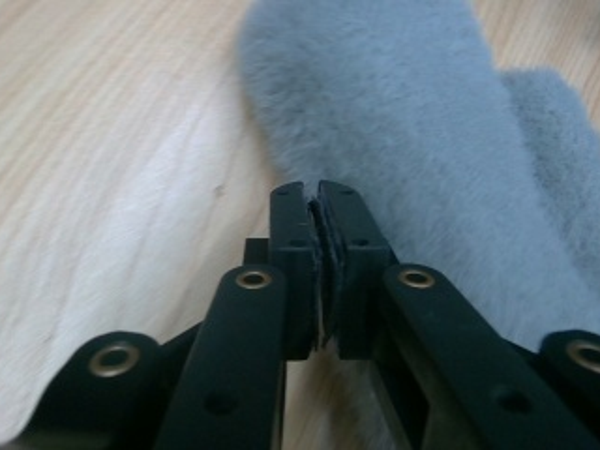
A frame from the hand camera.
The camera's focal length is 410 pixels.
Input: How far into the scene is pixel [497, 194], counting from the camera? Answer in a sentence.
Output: It's 13.2cm away.
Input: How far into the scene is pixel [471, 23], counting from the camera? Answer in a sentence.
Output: It's 16.2cm away.
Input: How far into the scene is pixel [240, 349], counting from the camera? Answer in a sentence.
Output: It's 5.8cm away.
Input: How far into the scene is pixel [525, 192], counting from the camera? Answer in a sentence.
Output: It's 13.6cm away.
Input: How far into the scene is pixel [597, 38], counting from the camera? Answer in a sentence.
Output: It's 17.3cm away.
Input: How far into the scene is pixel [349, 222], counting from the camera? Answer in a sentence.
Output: It's 9.4cm away.
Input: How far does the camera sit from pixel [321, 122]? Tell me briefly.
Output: Estimated at 13.3cm.
